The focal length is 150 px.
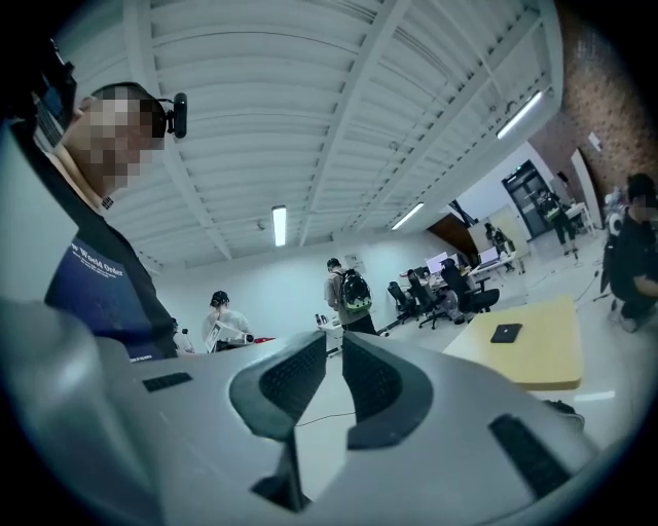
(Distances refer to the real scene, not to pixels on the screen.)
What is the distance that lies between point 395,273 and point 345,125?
12.536ft

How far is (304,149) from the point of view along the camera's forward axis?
5.431 ft

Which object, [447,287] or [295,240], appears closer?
[447,287]

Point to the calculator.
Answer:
(505, 333)

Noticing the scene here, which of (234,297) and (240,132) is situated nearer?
(240,132)

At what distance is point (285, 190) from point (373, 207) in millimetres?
1964

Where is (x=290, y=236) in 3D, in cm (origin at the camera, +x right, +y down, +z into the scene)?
(-93.8, -56.1, 361.8)

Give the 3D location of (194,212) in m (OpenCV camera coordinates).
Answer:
(-1.794, -0.642, 1.643)

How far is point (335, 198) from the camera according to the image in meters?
2.838

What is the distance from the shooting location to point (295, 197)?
2.453 meters

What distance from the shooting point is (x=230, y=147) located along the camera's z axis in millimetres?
1286

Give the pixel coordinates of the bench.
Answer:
(540, 362)

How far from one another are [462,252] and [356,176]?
18.246 feet

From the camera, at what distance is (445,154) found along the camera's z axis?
7.292 feet

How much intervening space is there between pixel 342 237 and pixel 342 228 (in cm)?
25.4

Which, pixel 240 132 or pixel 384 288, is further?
pixel 384 288

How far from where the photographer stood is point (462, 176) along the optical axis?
278.1 cm

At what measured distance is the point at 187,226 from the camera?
206.6cm

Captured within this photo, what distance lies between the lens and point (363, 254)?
4207mm
